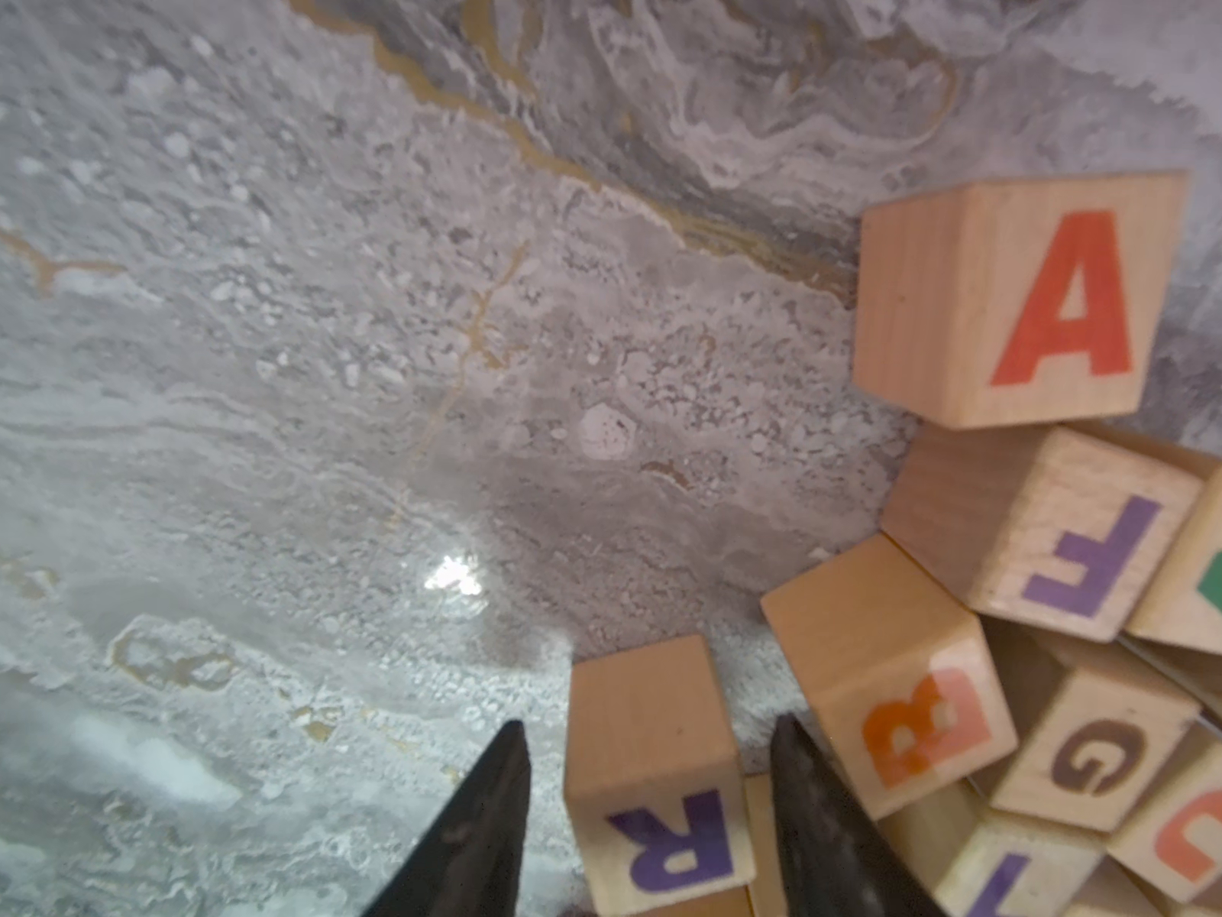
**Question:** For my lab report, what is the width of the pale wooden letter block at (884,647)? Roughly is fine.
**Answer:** 3 cm.

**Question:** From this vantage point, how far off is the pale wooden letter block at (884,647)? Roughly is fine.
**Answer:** 8 cm.

